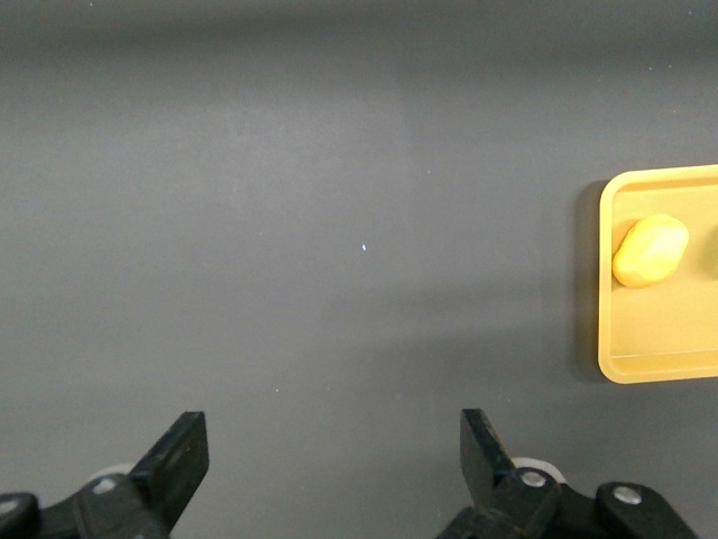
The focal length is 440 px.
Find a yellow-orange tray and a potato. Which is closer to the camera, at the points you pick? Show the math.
Yellow-orange tray: at (640, 326), depth ≈ 55.9 cm
Potato: at (650, 250), depth ≈ 48.9 cm
Depths: 48.9 < 55.9
Closer: potato
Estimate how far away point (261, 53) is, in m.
0.505
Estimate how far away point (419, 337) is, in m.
0.561
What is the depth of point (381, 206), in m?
0.533
